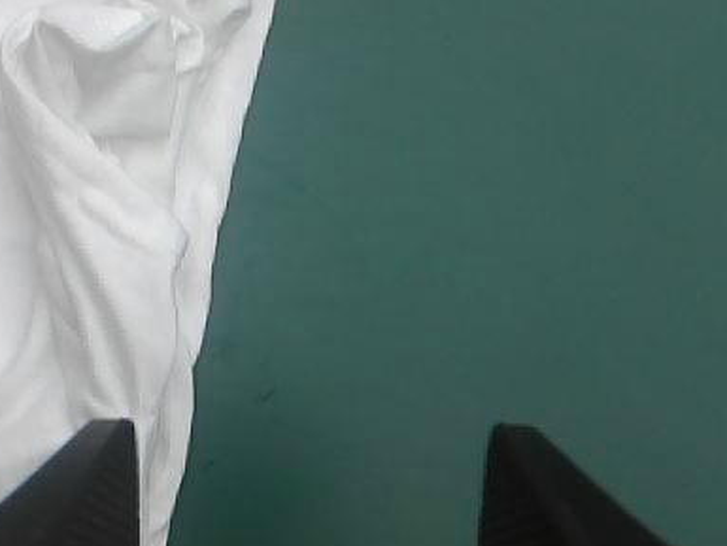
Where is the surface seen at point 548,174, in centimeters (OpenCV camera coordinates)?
(7.2, -3.8, 36.9)

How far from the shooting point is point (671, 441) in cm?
35.5

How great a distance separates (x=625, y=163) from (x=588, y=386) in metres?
0.090

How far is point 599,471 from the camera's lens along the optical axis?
0.349 meters

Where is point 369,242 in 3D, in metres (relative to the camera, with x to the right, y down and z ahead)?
(0.002, -0.012, 0.354)

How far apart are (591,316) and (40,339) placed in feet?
0.666

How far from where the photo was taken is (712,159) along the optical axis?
14.94 inches

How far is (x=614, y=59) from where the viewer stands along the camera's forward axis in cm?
38.3

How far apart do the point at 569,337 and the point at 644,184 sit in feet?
0.228

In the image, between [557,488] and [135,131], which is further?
[135,131]

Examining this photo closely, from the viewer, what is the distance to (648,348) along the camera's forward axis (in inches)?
14.19

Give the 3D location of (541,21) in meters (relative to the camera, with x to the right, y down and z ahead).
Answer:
(0.072, -0.102, 0.381)

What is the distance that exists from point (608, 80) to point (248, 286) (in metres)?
0.167

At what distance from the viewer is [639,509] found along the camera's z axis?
34.8 centimetres

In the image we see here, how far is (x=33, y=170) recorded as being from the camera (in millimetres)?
333

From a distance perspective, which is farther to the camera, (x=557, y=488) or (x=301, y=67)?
(x=301, y=67)

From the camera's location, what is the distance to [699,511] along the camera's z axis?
0.351 metres

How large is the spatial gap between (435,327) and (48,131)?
0.528 feet

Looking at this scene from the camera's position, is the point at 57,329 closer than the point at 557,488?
No

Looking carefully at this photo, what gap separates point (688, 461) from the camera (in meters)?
0.354

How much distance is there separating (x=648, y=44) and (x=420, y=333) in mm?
153
